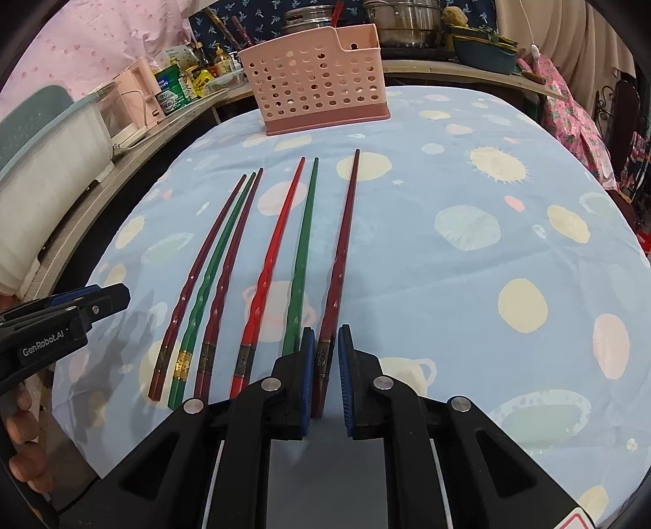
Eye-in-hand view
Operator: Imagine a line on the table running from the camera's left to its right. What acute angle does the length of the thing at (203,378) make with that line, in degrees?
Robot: 80 deg
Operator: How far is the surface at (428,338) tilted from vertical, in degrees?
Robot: 90 deg
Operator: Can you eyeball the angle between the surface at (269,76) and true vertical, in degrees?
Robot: 1 deg
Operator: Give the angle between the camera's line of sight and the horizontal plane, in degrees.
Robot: 50 deg
